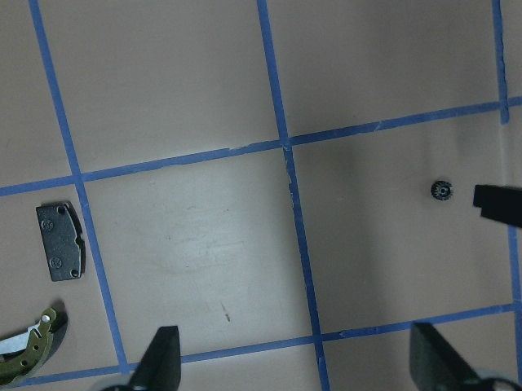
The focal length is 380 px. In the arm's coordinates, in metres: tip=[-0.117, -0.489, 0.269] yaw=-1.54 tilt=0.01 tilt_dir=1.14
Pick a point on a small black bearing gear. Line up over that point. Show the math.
Small black bearing gear: at (441, 189)
Spot straight below the gripper: (277, 220)
Error right in the image: about 0.184 m
Error up in the image: about 0.032 m
Image right, in the arm's axes = (cos(yaw), sin(yaw)) = (cos(-1.54), sin(-1.54)) = (0.031, -1.000)
Image up, in the arm's axes = (-sin(yaw), cos(yaw)) = (1.000, 0.031)
Move = error right * image right + error up * image up = 0.184 * (0.031, -1.000) + 0.032 * (1.000, 0.031) = (0.038, -0.183) m
New position = tip + move = (-0.117, -0.489) + (0.038, -0.183) = (-0.079, -0.672) m
Distance to move = sqrt(0.038^2 + (-0.183)^2) = 0.187 m
Lined up to begin with (within 0.02 m)? 0.187 >= 0.02, so no
